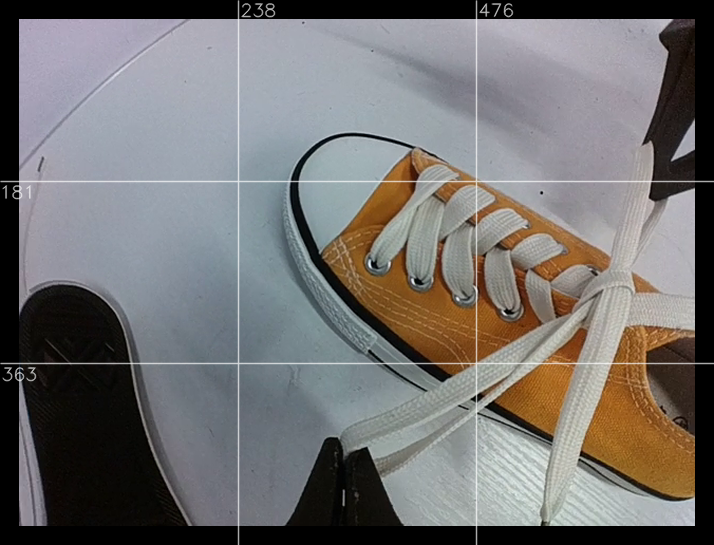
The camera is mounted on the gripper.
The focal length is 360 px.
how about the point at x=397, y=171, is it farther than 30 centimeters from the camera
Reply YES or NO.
NO
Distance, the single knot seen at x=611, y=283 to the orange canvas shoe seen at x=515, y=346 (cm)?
My estimate is 3.6 centimeters.
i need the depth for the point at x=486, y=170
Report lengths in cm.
Roughly 19.0 centimeters from the viewpoint.
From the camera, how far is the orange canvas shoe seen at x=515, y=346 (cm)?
Looks like 8.8 centimeters.
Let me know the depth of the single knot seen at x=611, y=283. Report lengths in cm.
8.5 centimeters from the camera.
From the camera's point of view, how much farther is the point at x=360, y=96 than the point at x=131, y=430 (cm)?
Close to 8.9 centimeters.
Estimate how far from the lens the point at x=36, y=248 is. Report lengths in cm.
Estimated at 21.6 centimeters.
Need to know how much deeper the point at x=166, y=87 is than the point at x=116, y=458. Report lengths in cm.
14.6 centimeters behind.
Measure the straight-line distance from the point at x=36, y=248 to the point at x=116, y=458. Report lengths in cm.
Just about 20.4 centimeters.
